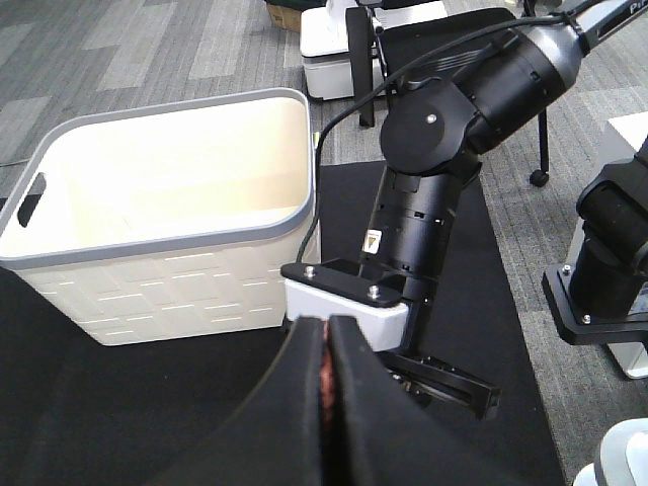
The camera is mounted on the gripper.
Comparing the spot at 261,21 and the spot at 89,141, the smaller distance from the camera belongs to the spot at 89,141.
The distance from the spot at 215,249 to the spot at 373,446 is 48.2 cm.
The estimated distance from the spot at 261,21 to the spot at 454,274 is 263.2 cm.
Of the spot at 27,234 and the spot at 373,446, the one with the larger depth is the spot at 27,234.
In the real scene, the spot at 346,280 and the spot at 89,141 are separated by 54.8 cm, point to point.
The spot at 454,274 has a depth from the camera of 67.9 cm.
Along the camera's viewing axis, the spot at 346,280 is 33.6 cm out.
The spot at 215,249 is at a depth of 53.4 cm.
